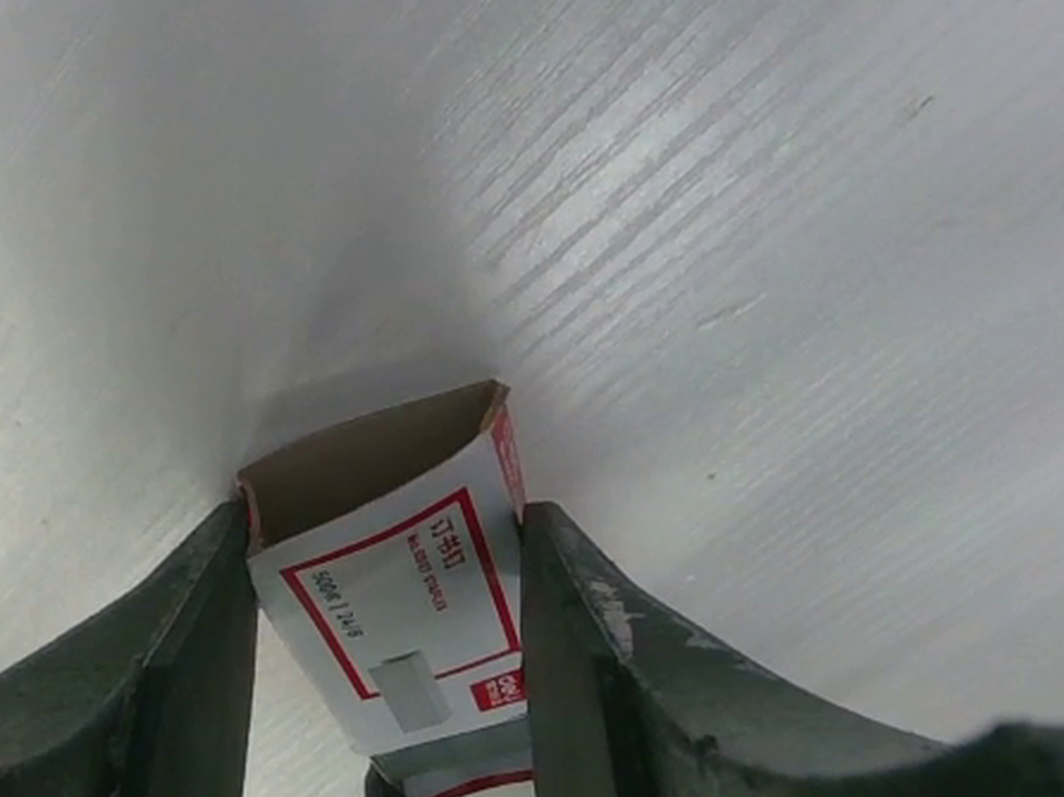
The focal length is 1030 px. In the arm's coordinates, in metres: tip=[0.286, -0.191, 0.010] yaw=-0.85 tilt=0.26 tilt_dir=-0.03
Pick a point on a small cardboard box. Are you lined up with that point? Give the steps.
Small cardboard box: pixel (390, 499)
Where the gripper would land: (389, 525)
Error right in the picture: about -0.002 m
Error up in the picture: about 0.015 m
Picture right, in the arm's axes = (cos(yaw), sin(yaw)) = (cos(-0.85), sin(-0.85)) = (0.660, -0.751)
Picture up, in the arm's axes = (-sin(yaw), cos(yaw)) = (0.751, 0.660)
Move = error right * picture right + error up * picture up = -0.002 * (0.660, -0.751) + 0.015 * (0.751, 0.660) = (0.010, 0.011) m
New position = tip + move = (0.286, -0.191) + (0.010, 0.011) = (0.296, -0.180) m
Distance to move = sqrt(0.010^2 + 0.011^2) = 0.015 m
Lined up (within 0.02 m)? 0.015 < 0.02, so yes
